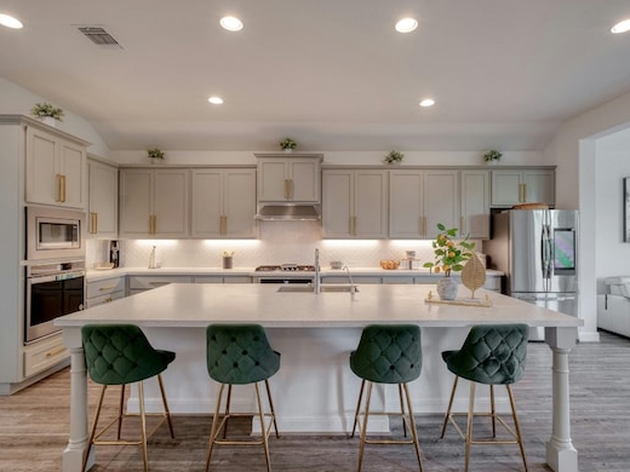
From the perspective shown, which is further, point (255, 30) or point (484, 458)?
point (255, 30)

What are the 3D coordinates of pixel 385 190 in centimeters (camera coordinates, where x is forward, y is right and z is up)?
(493, 106, 67)

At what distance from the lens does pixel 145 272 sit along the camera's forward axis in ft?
15.1

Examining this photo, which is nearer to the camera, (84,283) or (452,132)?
(84,283)

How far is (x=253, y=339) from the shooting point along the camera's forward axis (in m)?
1.84

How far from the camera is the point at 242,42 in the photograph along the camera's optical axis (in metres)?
2.73

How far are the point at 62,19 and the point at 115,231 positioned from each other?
302 centimetres

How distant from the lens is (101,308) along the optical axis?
2.23 m

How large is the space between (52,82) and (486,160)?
18.0ft

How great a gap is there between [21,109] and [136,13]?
223 centimetres

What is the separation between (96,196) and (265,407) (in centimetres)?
365

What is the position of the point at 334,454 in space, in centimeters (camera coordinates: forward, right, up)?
(213, 13, -140)

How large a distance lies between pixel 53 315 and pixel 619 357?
610cm

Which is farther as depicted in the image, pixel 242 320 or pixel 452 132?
pixel 452 132

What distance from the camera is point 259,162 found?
479cm

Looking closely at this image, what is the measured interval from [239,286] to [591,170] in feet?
15.8

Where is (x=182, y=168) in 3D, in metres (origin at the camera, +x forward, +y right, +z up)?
(4.94, -1.94, 0.98)

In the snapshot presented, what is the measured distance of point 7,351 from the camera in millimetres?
2947

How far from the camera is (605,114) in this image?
396cm

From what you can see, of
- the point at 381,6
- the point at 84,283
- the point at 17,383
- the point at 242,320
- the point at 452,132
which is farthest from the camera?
the point at 452,132

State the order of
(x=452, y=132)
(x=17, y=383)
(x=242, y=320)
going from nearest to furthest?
(x=242, y=320) < (x=17, y=383) < (x=452, y=132)

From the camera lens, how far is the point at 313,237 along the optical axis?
5.18 meters

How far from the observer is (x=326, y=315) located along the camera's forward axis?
1976 mm
